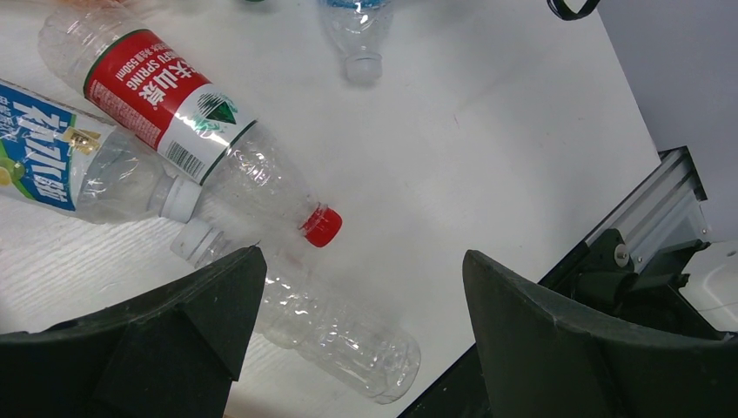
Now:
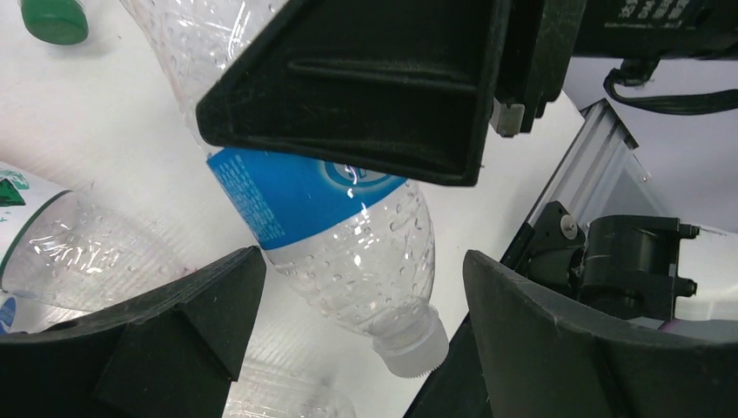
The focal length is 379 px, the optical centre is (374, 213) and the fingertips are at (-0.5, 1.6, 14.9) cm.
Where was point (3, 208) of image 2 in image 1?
[223, 123]
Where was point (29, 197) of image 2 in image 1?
[237, 119]
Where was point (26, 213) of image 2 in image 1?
[235, 131]
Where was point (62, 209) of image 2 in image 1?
[253, 134]
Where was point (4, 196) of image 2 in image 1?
[225, 114]
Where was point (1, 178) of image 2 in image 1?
[222, 100]
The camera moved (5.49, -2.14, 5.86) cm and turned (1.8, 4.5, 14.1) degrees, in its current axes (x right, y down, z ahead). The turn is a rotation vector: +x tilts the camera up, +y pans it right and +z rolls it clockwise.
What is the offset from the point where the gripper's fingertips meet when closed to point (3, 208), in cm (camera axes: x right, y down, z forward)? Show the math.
In image 1: (223, 123)
Lens distortion: small
Without the rotation = (223, 123) rotated by (-1.8, -4.5, -14.1) degrees = (172, 177)
Parallax in x = 172 - 3 = 169 px
Pixels from centre = 172 - 374 = -202 px
Depth = (focal length * move right - pixels from centre * move ahead) / parallax = (379 * 5.49 - (-202) * 5.86) / 169 = (2080.71 - (-1183.72)) / 169 = 3264.43 / 169 = 19.3 cm
Right of the camera: about -19.1 cm
Down from the camera: about -0.2 cm
Offset = (right, down, depth) - fingertips = (-19.1, -0.2, 19.3) - (-0.5, 1.6, 14.9) = (-18.6, -1.8, 4.4) cm
Between the fingers? no
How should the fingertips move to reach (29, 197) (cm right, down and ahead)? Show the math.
In image 1: (237, 119)
Lens distortion: small
Without the rotation = (237, 119) rotated by (-1.8, -4.5, -14.1) degrees = (185, 169)
Parallax in x = 185 - 29 = 156 px
Pixels from centre = 185 - 374 = -189 px
Depth = (focal length * move right - pixels from centre * move ahead) / parallax = (379 * 5.49 - (-189) * 5.86) / 156 = (2080.71 - (-1107.54)) / 156 = 3188.25 / 156 = 20.4 cm
Right of the camera: about -18.8 cm
Down from the camera: about -0.9 cm
Offset = (right, down, depth) - fingertips = (-18.8, -0.9, 20.4) - (-0.5, 1.6, 14.9) = (-18.3, -2.5, 5.5) cm
Between the fingers? no
